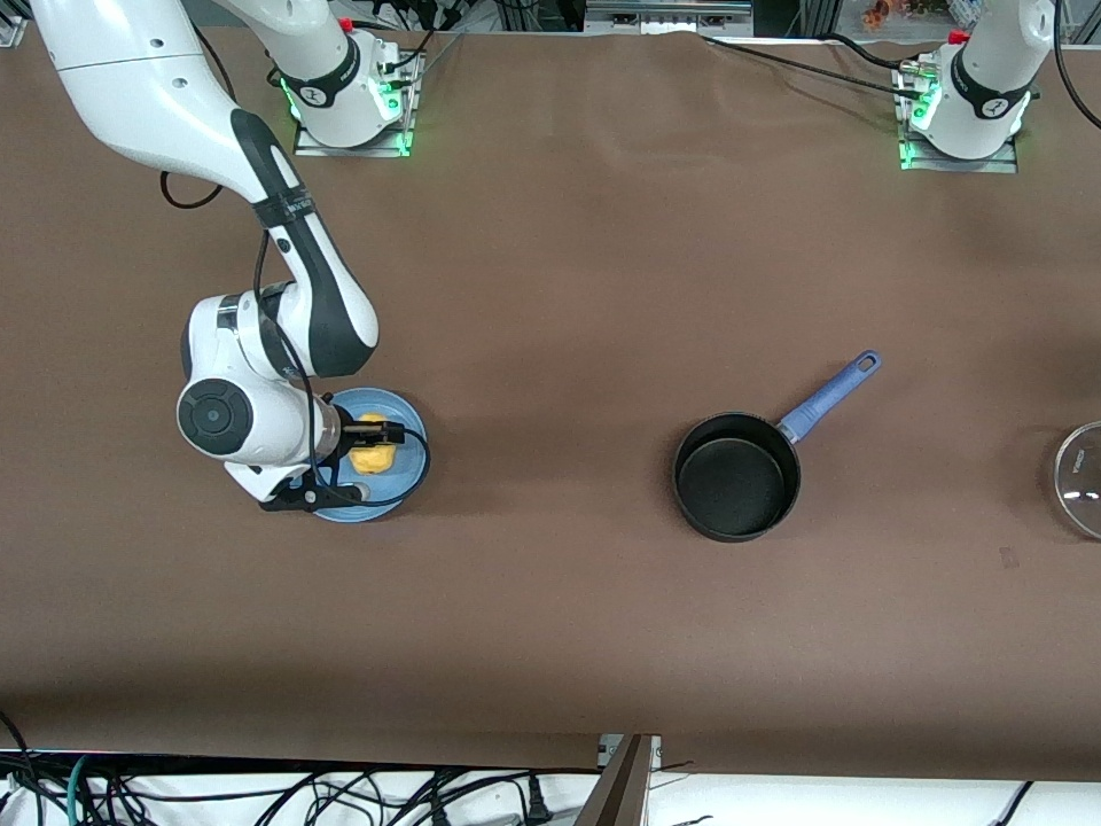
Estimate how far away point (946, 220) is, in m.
1.21
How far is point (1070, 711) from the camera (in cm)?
97.7
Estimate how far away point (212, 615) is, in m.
1.01
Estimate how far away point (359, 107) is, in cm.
120.9
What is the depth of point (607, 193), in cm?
121.9
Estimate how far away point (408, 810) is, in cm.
92.1
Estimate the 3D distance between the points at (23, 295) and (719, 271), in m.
1.09
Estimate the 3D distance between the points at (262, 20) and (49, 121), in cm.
56.0
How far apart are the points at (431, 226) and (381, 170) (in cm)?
14.1
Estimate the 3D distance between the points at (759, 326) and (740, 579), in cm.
38.7
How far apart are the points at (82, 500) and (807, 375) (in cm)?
106.8
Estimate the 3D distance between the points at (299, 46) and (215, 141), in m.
0.53
